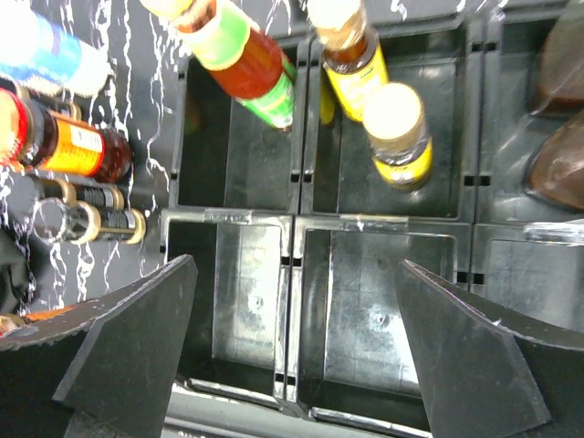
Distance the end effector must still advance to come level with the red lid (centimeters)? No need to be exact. 18 centimetres or so.
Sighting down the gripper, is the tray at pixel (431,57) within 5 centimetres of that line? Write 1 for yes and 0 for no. 0
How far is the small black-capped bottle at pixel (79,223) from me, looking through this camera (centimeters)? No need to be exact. It's roughly 33 centimetres from the lens.
